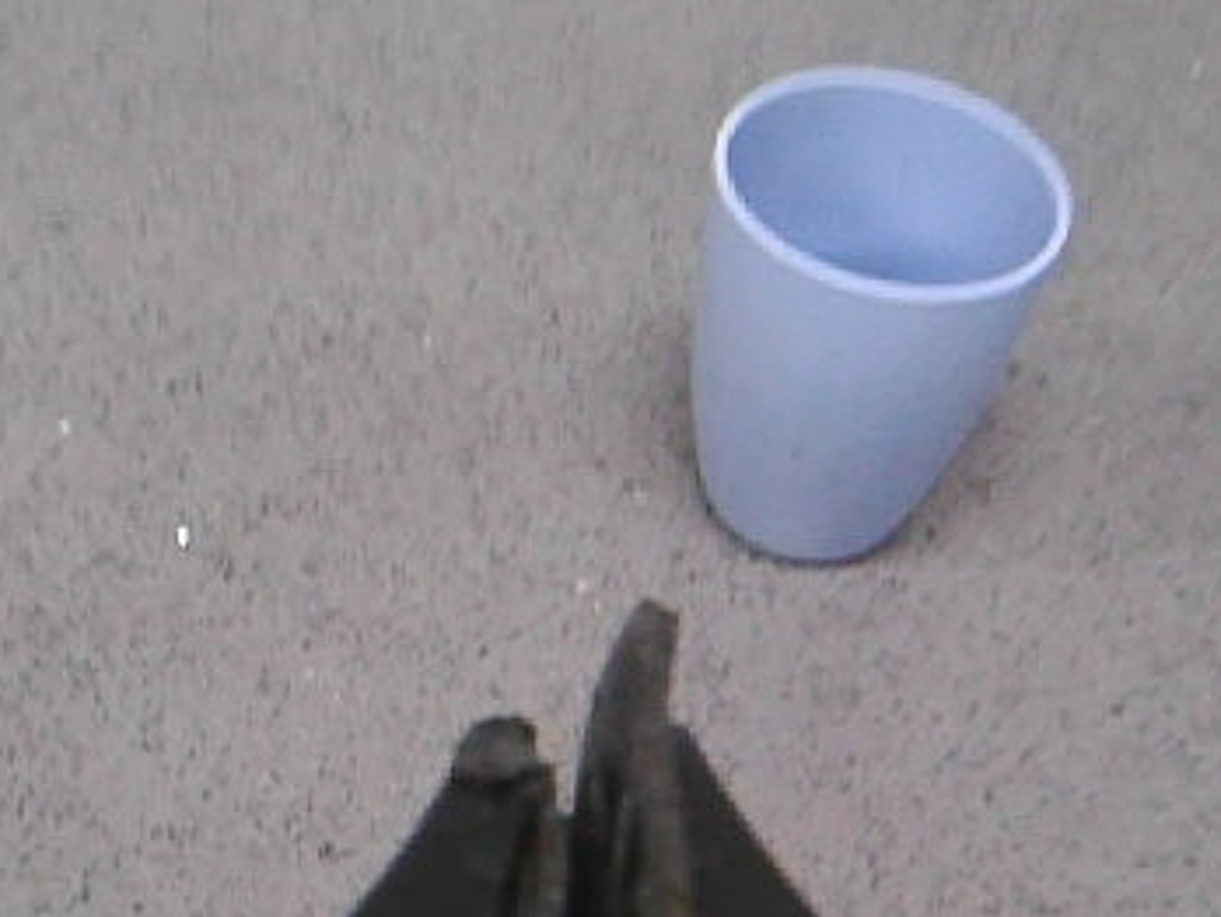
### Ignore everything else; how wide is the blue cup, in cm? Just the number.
6.9

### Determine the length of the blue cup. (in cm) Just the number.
11.9

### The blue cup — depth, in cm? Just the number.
42.8

